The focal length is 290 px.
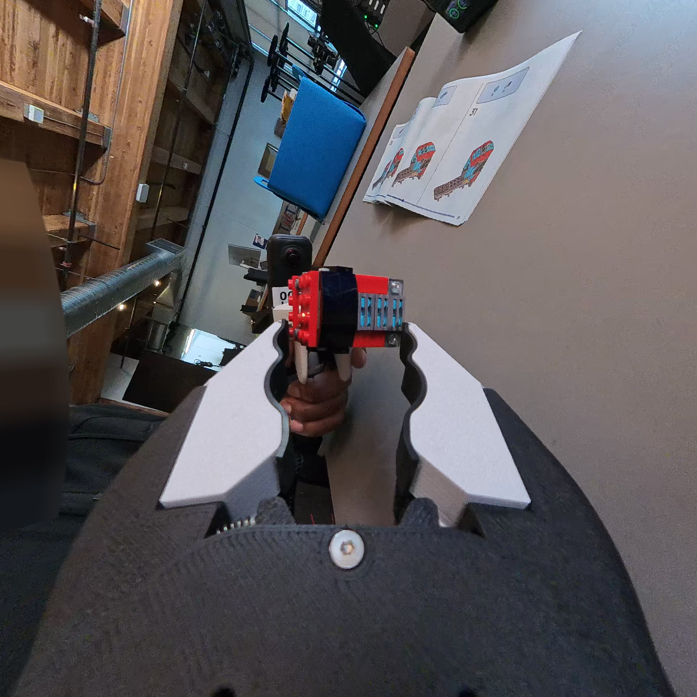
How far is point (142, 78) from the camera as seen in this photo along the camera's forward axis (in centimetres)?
350.0

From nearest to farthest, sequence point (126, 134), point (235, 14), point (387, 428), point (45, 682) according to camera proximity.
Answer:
point (45, 682), point (387, 428), point (126, 134), point (235, 14)

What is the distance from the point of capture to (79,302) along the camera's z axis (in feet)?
10.46

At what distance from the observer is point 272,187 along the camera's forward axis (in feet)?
3.85

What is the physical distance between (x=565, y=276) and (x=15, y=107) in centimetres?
415.5

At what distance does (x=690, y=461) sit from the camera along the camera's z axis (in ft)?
0.29

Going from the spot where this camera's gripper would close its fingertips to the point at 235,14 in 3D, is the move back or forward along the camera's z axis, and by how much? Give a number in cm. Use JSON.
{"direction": "forward", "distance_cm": 478.3}

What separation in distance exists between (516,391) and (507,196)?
0.14m

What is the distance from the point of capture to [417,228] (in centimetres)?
31.1

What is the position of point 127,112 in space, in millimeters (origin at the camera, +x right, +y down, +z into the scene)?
(-2717, -2910, 3603)

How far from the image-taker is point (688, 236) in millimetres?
106

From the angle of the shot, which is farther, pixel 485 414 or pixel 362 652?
pixel 485 414

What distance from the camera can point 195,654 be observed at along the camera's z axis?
0.04 metres

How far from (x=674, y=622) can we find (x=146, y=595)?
0.13 m

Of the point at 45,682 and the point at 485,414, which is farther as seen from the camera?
the point at 485,414

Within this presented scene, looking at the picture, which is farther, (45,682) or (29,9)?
(29,9)

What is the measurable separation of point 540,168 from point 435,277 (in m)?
0.10

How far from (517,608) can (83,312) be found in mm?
4413

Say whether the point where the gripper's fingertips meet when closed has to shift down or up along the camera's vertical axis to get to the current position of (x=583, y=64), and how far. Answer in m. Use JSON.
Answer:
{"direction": "up", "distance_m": 0.159}

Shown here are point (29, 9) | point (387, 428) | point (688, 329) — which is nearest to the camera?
point (688, 329)

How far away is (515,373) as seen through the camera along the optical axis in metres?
0.15

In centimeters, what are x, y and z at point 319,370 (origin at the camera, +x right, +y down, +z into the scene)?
(-2.5, 2.0, 25.7)

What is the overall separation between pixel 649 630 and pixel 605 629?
7.1cm

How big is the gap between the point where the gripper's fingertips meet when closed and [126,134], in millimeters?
5256

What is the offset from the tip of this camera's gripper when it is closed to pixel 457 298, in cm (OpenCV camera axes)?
(8.1, -2.1, 5.9)

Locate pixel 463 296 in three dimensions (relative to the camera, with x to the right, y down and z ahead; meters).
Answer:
(0.082, -0.037, 0.207)

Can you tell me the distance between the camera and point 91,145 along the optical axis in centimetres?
361.4
